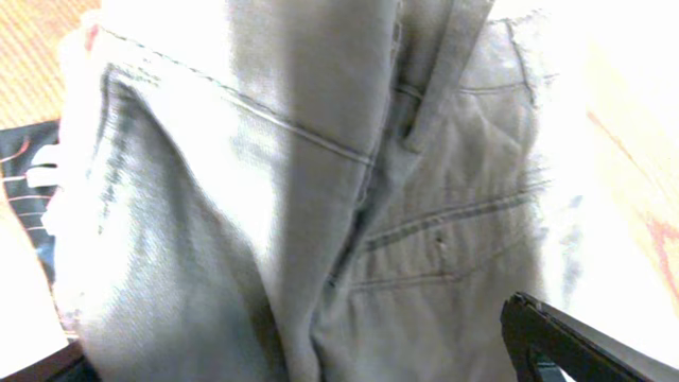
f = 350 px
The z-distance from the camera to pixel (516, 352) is 9.1 cm.
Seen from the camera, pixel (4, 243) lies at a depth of 19.6 cm.
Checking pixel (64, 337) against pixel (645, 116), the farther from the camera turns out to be pixel (645, 116).
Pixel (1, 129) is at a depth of 20.2 cm.
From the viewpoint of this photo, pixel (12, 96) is 21.0 cm away.
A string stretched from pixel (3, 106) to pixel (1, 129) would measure 1.7 cm.
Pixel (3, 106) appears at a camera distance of 20.8 cm.
